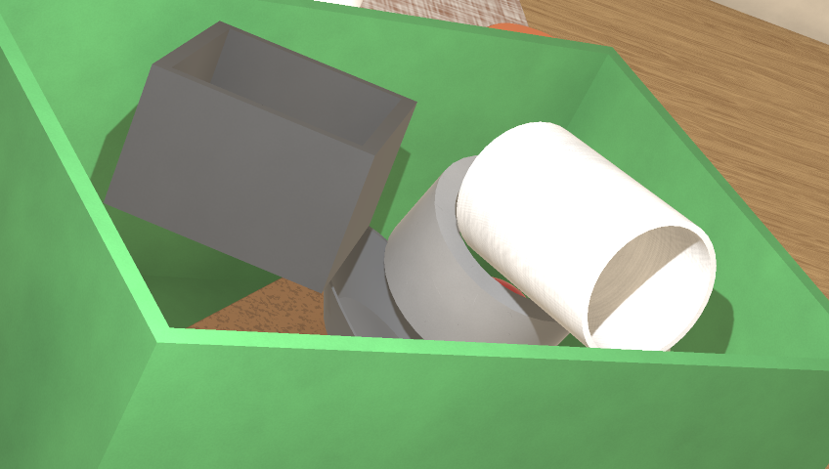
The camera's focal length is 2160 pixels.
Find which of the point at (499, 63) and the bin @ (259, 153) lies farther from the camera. the point at (499, 63)
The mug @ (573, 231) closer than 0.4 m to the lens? nope
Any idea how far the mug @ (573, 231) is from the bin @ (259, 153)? roughly 0.145 m
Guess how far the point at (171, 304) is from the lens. roughly 1.083 m
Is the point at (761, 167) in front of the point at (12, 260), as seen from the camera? nope
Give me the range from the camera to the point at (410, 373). roughly 0.828 m
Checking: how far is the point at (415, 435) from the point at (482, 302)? roughly 0.167 m
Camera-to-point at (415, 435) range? roughly 0.855 m
